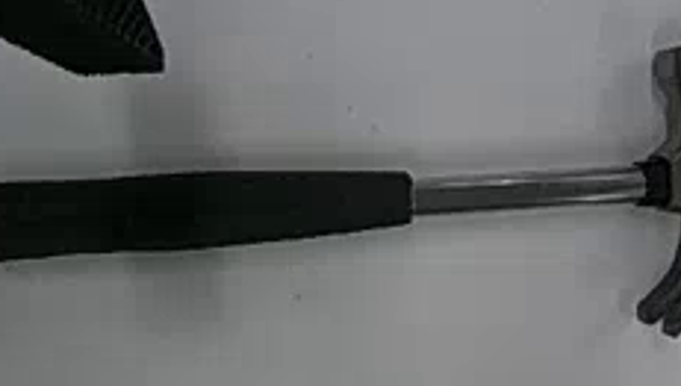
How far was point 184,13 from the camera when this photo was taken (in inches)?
8.18

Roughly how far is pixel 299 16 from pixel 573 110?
0.10 meters

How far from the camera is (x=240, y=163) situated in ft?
0.70

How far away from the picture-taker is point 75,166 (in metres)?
0.21

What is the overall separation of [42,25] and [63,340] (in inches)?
4.44

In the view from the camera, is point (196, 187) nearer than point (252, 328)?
Yes

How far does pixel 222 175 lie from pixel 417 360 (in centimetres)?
9.3

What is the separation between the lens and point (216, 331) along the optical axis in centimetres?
21.7

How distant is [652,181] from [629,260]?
34mm

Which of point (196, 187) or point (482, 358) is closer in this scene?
point (196, 187)

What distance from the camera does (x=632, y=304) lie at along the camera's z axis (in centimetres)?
22.5

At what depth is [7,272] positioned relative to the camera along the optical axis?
0.695 ft

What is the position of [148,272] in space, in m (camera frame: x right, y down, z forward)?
(-0.062, 0.027, 0.214)

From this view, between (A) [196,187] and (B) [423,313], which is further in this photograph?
(B) [423,313]

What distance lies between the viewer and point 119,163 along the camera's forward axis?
0.691 ft

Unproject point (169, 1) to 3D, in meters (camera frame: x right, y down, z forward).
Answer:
(-0.052, -0.059, 0.207)

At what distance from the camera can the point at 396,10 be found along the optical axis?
0.693 ft

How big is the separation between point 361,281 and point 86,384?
9.8cm

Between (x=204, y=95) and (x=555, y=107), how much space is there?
11.7 cm

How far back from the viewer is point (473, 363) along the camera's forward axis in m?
0.22

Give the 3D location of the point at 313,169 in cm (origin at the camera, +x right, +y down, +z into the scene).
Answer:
(-0.8, -0.7, 21.4)
